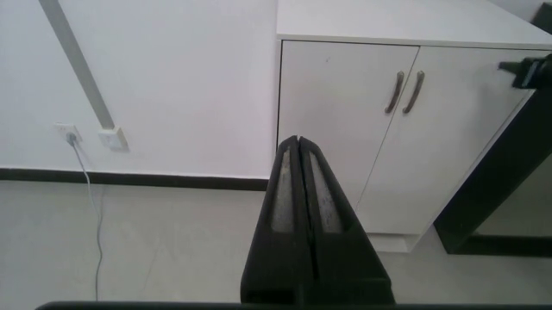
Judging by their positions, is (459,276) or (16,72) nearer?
(16,72)

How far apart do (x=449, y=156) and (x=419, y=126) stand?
0.13 metres

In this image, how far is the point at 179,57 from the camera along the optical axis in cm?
76.6

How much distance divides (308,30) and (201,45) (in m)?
0.39

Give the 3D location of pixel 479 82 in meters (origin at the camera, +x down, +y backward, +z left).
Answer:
(-0.139, -0.514, -0.373)

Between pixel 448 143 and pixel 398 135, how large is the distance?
11.9 cm

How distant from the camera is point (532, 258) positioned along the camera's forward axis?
3.334 feet

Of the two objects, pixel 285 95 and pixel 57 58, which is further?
pixel 57 58

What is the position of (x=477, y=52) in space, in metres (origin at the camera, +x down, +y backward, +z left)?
(-0.179, -0.475, -0.342)

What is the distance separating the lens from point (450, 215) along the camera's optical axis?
37.53 inches

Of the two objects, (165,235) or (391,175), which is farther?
(165,235)

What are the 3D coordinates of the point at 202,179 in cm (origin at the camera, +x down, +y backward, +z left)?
(8.5, -111.3, 28.6)

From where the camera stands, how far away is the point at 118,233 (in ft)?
3.29

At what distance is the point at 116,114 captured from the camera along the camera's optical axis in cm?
90.3

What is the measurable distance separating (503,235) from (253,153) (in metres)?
0.91

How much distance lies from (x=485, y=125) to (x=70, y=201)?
1.35 metres

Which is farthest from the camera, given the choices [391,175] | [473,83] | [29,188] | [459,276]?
[29,188]

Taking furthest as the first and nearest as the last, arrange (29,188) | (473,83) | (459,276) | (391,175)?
1. (29,188)
2. (459,276)
3. (391,175)
4. (473,83)

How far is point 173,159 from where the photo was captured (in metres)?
1.05

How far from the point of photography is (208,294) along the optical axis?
87.2cm

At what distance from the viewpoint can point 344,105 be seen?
551 millimetres

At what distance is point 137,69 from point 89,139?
14.69 inches

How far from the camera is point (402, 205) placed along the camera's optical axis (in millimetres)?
794
